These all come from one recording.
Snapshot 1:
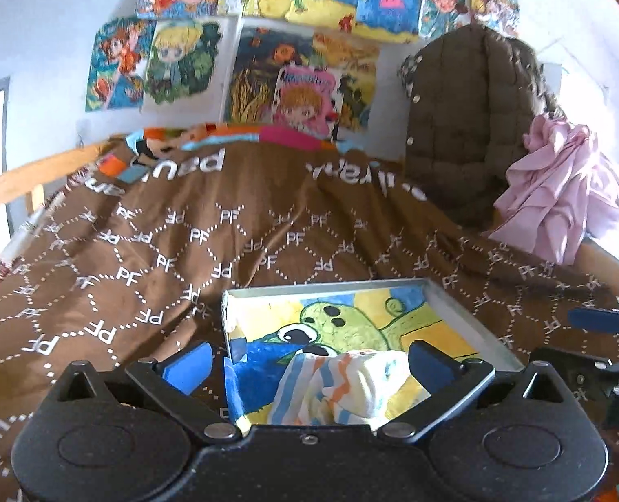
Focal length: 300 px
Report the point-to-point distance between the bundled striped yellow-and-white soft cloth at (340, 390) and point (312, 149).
Going straight from the bundled striped yellow-and-white soft cloth at (340, 390) to point (312, 149) covers 578 millimetres.
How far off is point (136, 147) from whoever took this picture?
In camera coordinates, point (136, 147) has a depth of 748 millimetres.
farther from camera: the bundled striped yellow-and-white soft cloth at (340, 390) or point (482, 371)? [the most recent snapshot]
Of the pair the bundled striped yellow-and-white soft cloth at (340, 390) and point (482, 371), the one farther out is the bundled striped yellow-and-white soft cloth at (340, 390).
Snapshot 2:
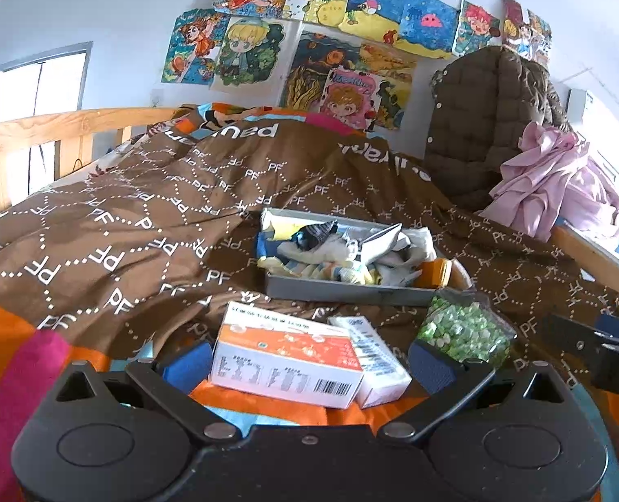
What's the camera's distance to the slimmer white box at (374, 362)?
The z-distance from the camera to the slimmer white box at (374, 362) is 294 millimetres.
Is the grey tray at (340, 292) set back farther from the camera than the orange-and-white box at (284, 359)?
yes
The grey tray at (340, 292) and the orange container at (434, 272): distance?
distance from the grey tray at (340, 292) to the orange container at (434, 272) is roughly 143 millimetres
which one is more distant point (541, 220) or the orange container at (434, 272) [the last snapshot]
Of the pair point (541, 220) and the orange container at (434, 272), the one farther out is point (541, 220).
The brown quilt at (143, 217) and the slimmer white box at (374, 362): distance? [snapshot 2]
The actual distance between the brown quilt at (143, 217) and the slimmer white box at (374, 362) is close to 338 millimetres.
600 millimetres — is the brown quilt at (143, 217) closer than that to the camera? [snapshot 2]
yes
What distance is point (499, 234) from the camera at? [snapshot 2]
As far as I can tell, point (499, 234) is 576 millimetres from the camera.
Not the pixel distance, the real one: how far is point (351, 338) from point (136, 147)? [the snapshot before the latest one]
As the crow flies, point (351, 338) to point (136, 147) is 787 millimetres.
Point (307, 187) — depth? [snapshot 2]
The estimated depth of point (307, 187) from the camera is 705 millimetres.
